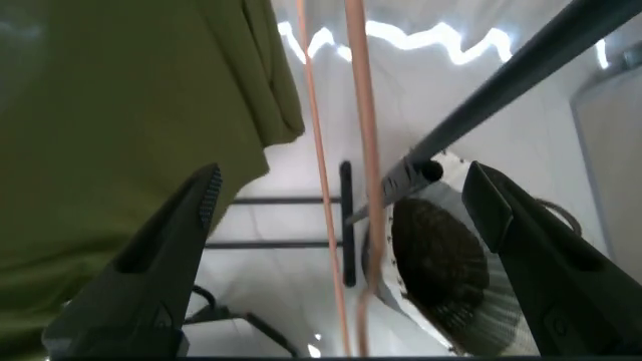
Prompt: Estimate the camera's range to the spot at pixel x=332, y=60.
A. 120 cm B. 219 cm
Response: A.

Prompt: Has the spot at pixel x=267, y=294 got more than 200 cm of space between it and the camera?
A. Yes B. No
Response: B.

Prompt: The spot at pixel x=267, y=294 from the spot at pixel x=512, y=134, distance?
A. 106 cm B. 218 cm
Response: A.

Prompt: Would you say the spot at pixel x=328, y=280 lies more than 60 cm from where the camera is?
A. No B. Yes
Response: B.

